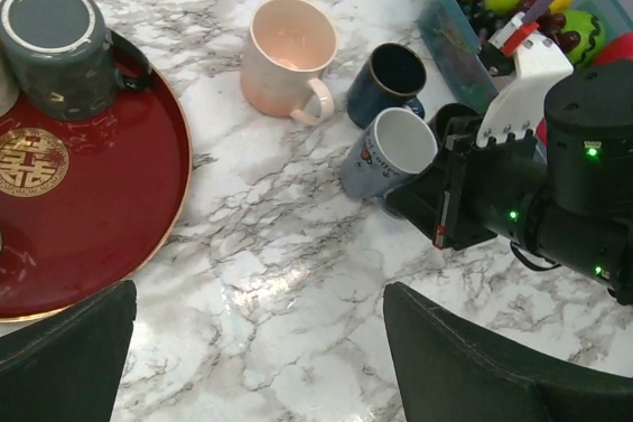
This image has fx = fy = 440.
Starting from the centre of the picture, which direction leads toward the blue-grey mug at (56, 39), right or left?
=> left
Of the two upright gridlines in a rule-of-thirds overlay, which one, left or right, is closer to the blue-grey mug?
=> left
